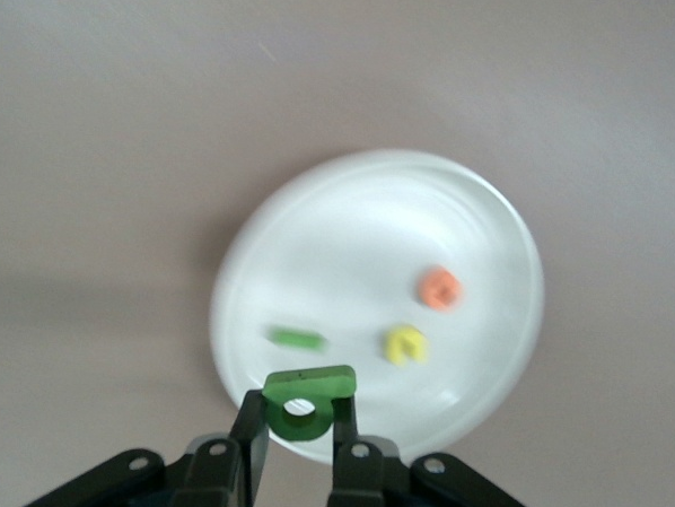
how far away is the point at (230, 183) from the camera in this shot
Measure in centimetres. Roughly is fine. 24
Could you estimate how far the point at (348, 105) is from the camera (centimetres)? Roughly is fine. 24
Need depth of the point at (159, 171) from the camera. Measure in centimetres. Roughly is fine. 23
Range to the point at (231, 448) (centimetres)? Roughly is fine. 12
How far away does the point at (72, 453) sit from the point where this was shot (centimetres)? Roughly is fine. 27
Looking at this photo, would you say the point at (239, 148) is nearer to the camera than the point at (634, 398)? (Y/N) Y.
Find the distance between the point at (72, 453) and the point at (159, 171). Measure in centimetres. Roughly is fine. 19
